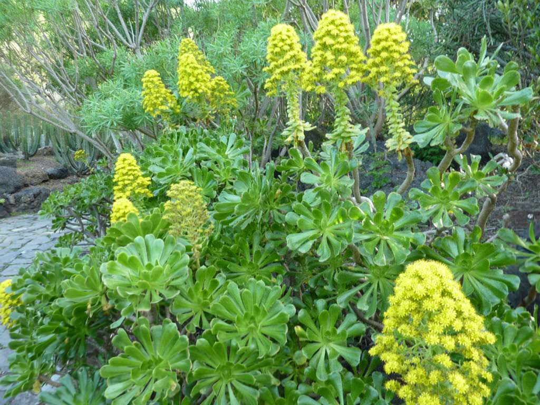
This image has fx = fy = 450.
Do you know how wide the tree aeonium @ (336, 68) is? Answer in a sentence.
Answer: The tree aeonium @ (336, 68) is approximately 0.19 meters in width.
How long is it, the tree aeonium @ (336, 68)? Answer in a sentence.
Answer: The estimated length of the tree aeonium @ (336, 68) is 0.44 meters.
